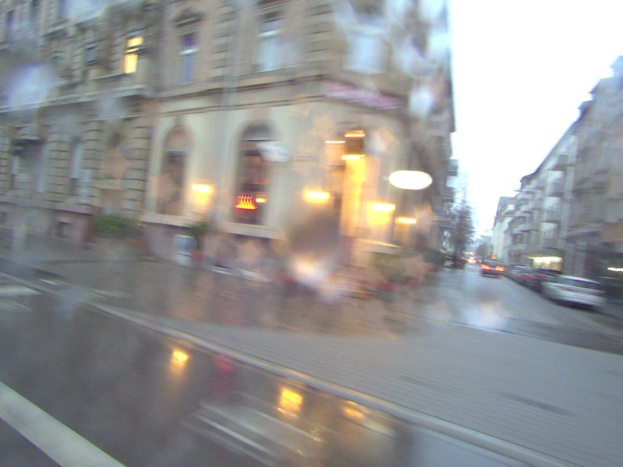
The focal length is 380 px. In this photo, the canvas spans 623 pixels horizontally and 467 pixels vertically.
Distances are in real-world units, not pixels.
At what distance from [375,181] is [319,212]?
84.1 inches

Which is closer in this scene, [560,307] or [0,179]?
[560,307]

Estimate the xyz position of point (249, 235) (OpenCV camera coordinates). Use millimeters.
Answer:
(-2048, 55, 12634)

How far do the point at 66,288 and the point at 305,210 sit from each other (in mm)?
6398

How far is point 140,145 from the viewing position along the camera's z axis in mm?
15929

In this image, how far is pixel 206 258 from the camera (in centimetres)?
1308

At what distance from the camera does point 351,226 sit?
13435 millimetres

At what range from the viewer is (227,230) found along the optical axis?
13150mm

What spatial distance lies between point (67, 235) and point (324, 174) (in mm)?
14501

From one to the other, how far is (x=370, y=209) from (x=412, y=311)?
11.2ft

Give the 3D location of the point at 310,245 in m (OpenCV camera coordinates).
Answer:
(-0.03, 0.34, 11.04)

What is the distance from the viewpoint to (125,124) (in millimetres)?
16870

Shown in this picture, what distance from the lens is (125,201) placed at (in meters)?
19.0

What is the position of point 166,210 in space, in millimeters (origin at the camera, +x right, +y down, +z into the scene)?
(-6097, -940, 16233)

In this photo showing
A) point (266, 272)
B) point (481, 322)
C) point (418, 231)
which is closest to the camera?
point (481, 322)

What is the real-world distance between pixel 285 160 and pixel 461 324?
6.95m

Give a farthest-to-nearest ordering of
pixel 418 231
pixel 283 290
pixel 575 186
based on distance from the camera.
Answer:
1. pixel 575 186
2. pixel 418 231
3. pixel 283 290

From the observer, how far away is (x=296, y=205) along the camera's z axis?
11.8 meters

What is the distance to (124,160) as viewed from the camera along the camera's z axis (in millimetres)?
17226

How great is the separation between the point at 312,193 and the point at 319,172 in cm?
66

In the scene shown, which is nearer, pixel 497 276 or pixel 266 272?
pixel 266 272

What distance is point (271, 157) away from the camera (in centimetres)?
1163
